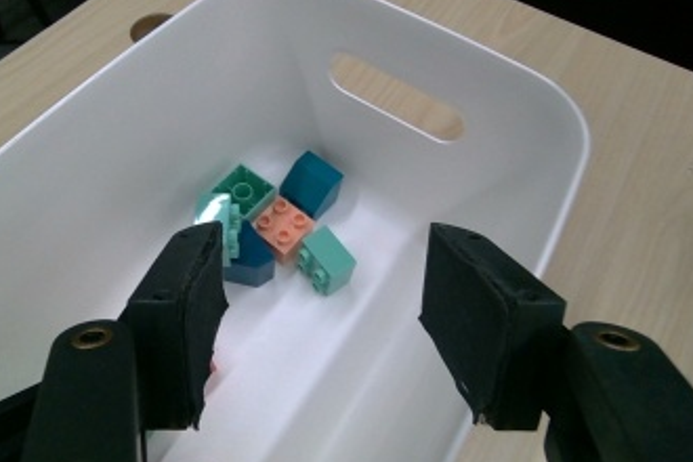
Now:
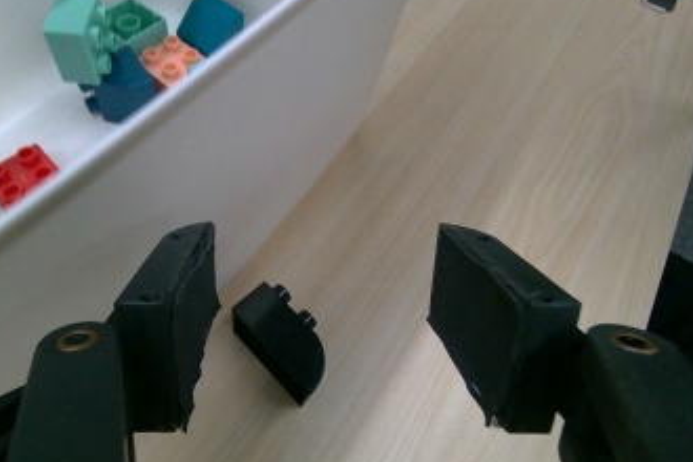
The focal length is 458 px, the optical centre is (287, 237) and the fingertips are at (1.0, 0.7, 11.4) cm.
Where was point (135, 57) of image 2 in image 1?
[251, 227]
